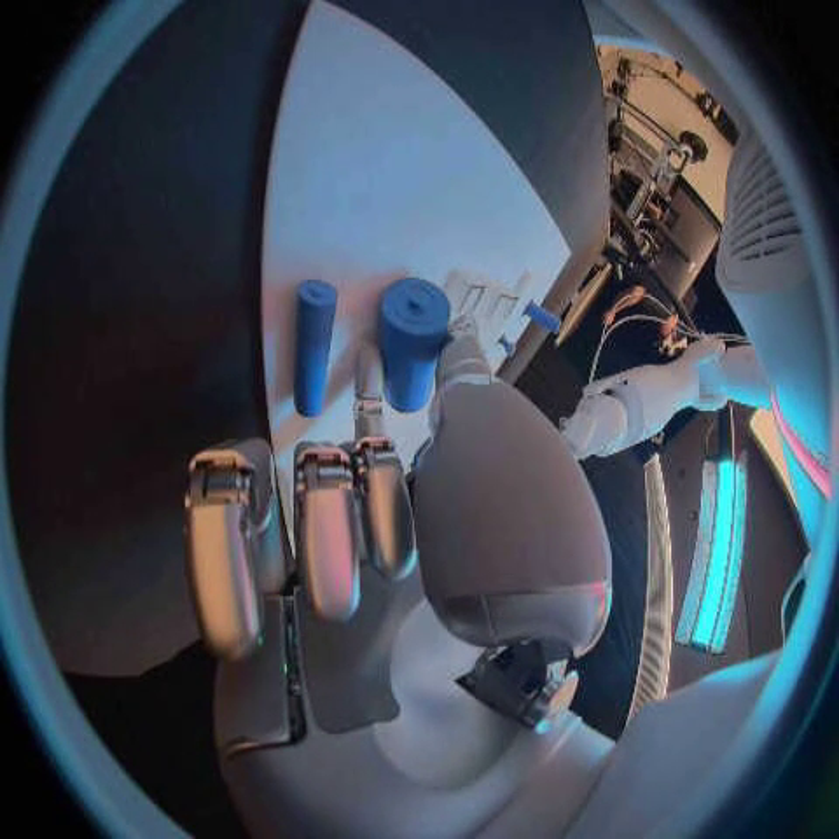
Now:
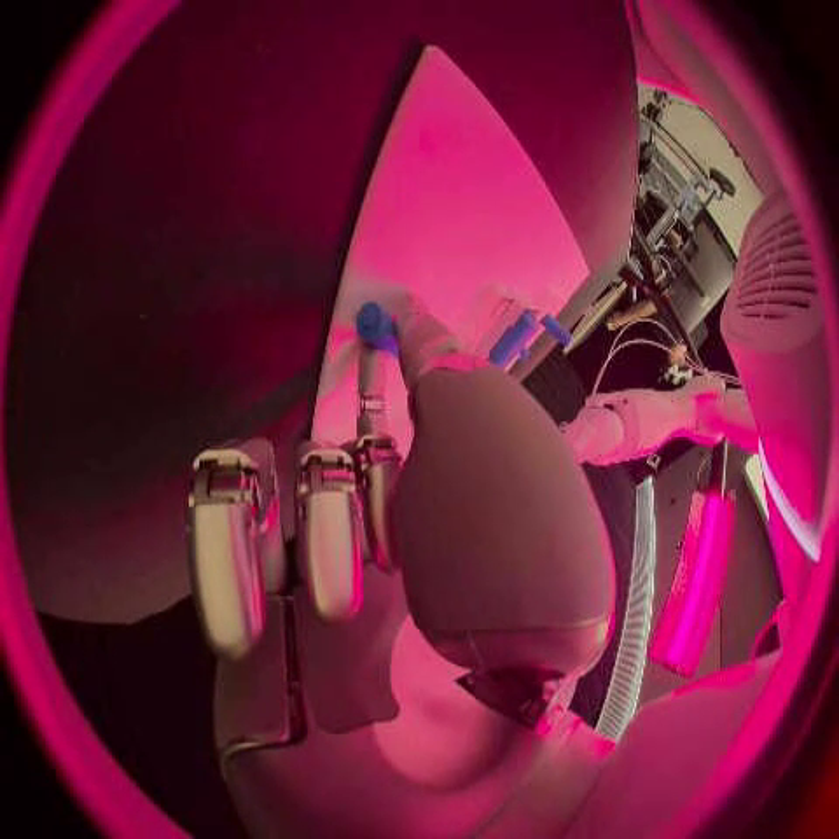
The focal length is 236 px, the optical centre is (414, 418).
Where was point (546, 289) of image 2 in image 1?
[527, 274]
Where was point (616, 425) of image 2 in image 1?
[618, 410]
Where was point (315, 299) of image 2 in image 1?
[232, 321]
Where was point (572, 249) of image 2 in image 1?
[548, 224]
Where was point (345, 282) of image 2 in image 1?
[261, 293]
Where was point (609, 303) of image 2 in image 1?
[595, 286]
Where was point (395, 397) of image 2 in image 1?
hidden
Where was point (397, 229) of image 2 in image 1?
[312, 218]
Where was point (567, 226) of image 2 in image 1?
[537, 197]
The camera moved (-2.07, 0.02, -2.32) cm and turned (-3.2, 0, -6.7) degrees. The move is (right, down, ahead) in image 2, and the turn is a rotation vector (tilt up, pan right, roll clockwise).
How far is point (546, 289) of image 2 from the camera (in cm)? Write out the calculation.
Same point in image 1: (527, 274)
Lens distortion: too large to triangulate
Estimated depth ~ 22.5 cm
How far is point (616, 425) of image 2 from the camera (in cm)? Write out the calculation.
Same point in image 1: (618, 410)
Lens distortion: too large to triangulate
Estimated depth ~ 35.5 cm
